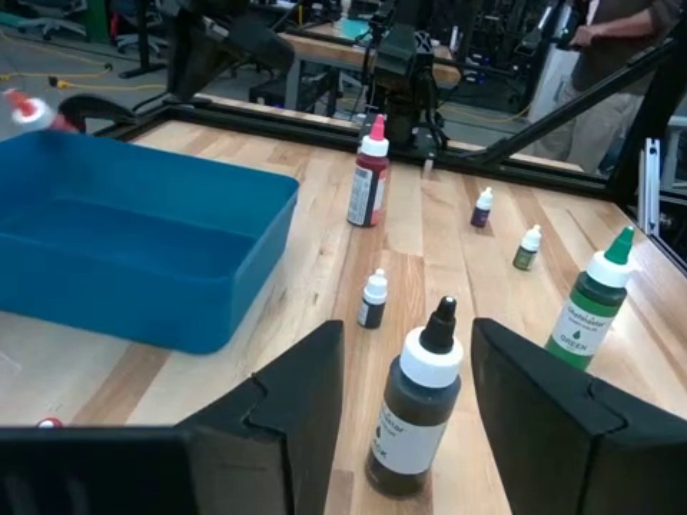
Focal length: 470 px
How much is the distance from point (x=432, y=288) to point (x=264, y=163)? In cm, please. Digits only.
=> 32.6
What's the distance from my viewpoint to point (x=162, y=120)? In cm, please. Digits only.
=> 73.4
Depth to point (x=432, y=288), please. In cm, please. Digits only.
=> 43.2
Please tell me the depth of point (x=113, y=25) as seen from the camera. In cm, please. Digits only.
=> 469.1
